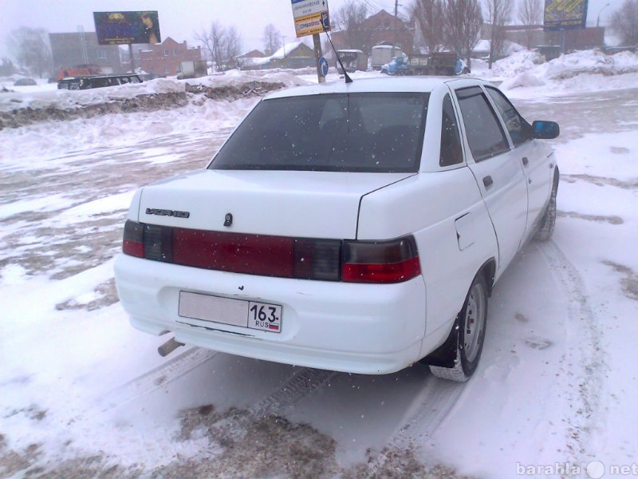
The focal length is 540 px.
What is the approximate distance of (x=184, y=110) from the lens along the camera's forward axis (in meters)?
18.4

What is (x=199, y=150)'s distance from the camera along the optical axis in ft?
40.0

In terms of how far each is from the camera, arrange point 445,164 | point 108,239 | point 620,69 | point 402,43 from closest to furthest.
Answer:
1. point 445,164
2. point 108,239
3. point 620,69
4. point 402,43

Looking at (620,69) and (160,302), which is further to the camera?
(620,69)

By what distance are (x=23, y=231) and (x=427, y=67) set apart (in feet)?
96.8

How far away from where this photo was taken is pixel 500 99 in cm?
419

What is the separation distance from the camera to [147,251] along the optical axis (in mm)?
2730

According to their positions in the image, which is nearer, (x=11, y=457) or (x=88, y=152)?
(x=11, y=457)

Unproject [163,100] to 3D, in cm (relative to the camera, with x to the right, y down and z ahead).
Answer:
(-530, -473, 1825)

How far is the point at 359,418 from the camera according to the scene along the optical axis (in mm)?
2738

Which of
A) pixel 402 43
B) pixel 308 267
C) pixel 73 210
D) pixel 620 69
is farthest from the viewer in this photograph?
pixel 402 43

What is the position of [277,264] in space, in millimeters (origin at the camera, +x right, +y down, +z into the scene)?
(-184, 110, 2354)

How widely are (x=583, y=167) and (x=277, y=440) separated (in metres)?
7.29

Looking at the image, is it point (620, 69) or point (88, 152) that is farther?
point (620, 69)

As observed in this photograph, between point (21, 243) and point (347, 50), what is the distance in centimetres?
5425

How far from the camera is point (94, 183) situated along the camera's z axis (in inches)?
364

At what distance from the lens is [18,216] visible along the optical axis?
283 inches

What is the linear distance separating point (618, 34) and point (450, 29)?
60.1 metres

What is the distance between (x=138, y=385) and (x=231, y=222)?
1310 mm

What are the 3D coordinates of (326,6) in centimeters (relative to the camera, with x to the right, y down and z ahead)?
(15, -467, 1079)

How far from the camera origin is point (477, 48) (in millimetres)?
74188

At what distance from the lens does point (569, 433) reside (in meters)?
2.47

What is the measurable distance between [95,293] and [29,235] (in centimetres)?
239
